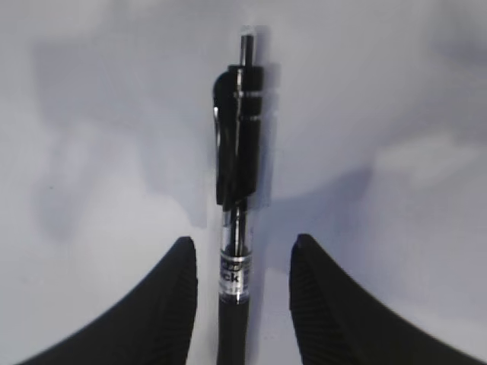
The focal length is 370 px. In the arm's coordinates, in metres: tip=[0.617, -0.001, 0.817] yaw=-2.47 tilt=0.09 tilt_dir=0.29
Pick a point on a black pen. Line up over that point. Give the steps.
Black pen: at (240, 152)
Where the gripper would land: (243, 227)
Offset right in the picture ≈ -0.002 m
Offset up in the picture ≈ 0.028 m
Picture right, in the arm's axes = (cos(yaw), sin(yaw)) = (cos(-2.47), sin(-2.47)) = (-0.783, -0.622)
Picture up, in the arm's axes = (-sin(yaw), cos(yaw)) = (0.622, -0.783)
Move = offset right · picture right + offset up · picture up = -0.002 · (-0.783, -0.622) + 0.028 · (0.622, -0.783) = (0.019, -0.021) m
Goal = tip + move = (0.617, -0.001) + (0.019, -0.021) = (0.636, -0.022) m
Distance to move = √(0.019² + (-0.021)²) = 0.028 m
Lined up to begin with (within 0.02 m)? 0.028 ≥ 0.02, so no
